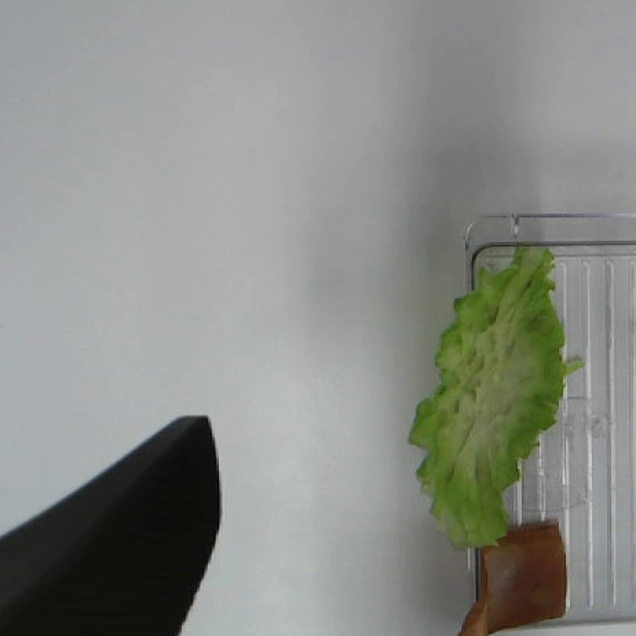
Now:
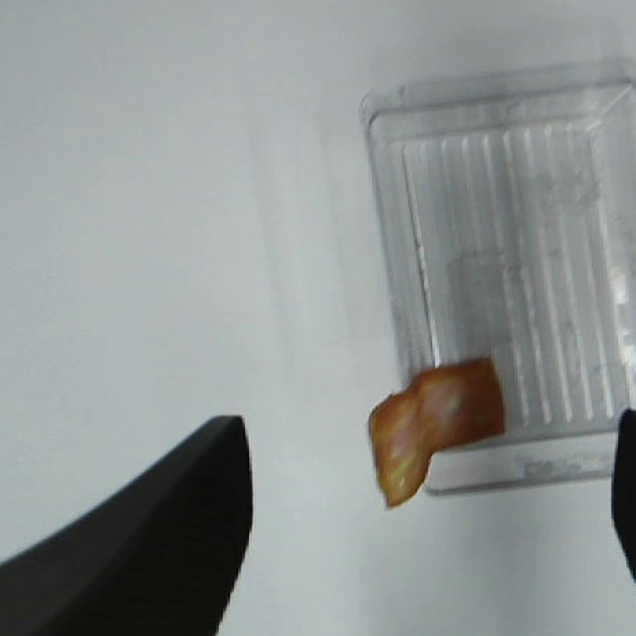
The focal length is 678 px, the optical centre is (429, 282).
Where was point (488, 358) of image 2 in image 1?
[556, 525]
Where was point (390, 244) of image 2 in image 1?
hidden
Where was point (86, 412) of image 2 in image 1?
hidden
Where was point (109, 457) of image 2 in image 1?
hidden
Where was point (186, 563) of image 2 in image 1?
on the gripper
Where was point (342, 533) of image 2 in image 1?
out of view
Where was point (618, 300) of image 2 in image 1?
out of view
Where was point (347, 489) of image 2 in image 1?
out of view
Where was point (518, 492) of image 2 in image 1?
out of view
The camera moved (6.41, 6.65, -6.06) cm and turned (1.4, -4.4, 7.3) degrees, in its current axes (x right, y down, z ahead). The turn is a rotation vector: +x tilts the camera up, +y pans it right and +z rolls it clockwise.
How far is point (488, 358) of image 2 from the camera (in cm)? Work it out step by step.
In image 1: (556, 525)
Lens distortion: small
Corrected for the turn = (556, 525) rotated by (-1.4, 4.4, -7.3) degrees = (644, 527)
Parallax in y = 527 - 358 = 169 px
Pixels from centre = 527 - 282 = 245 px
Depth = (focal length * move down - pixels from centre * move ahead) / parallax = (678 * 6.65 - 245 * (-6.06)) / 169 = (4508.7 - (-1484.7)) / 169 = 5993.4 / 169 = 35.5 cm
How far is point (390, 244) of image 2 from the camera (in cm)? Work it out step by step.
In image 1: hidden, so can't triangulate
Depth ~ 36.3 cm
